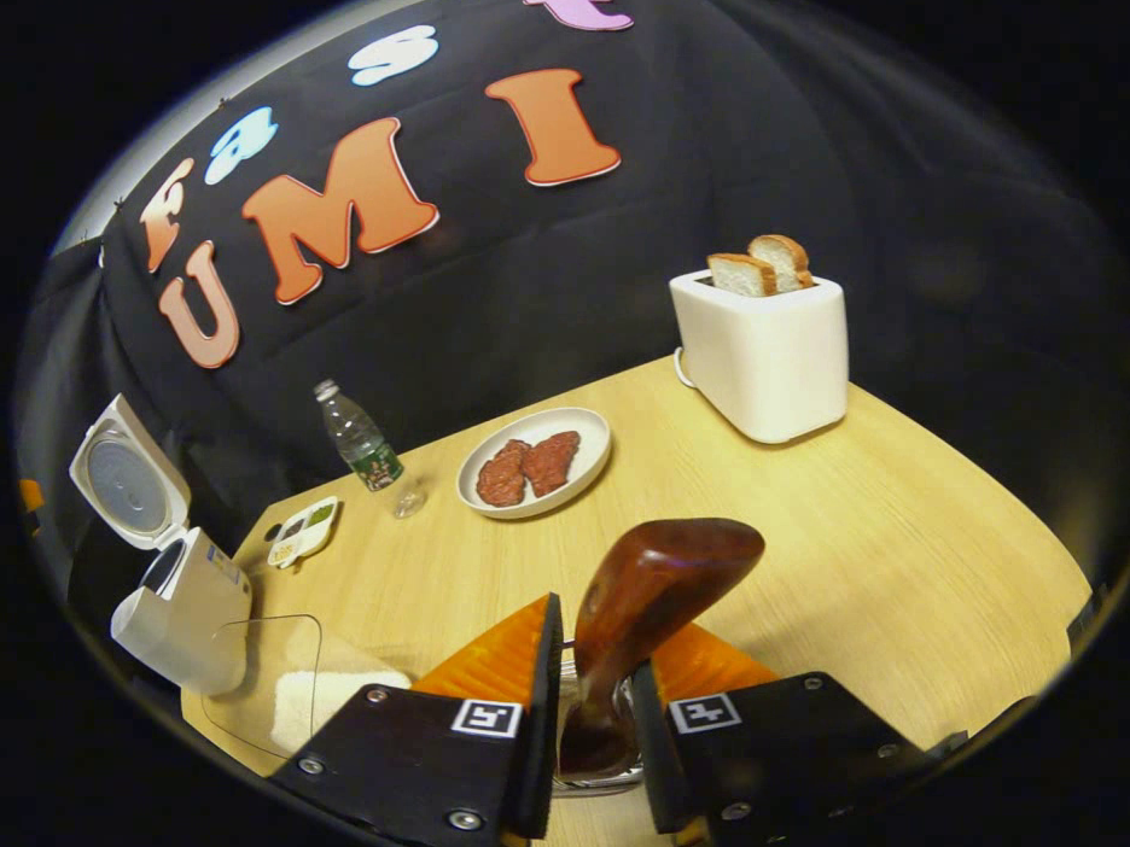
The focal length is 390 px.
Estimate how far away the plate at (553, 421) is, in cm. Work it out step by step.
Physical size: about 20.5 cm
Edges: (462, 501), (607, 428)
Size in pixels = sqrt((607 - 462)^2 + (501 - 428)^2) = 162 px
Distance = focal length * physical size / size in pixels = 390 * 20.5 / 162 = 49.4 cm
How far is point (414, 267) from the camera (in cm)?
54.9
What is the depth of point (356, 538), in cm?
47.7
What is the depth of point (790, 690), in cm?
6.1
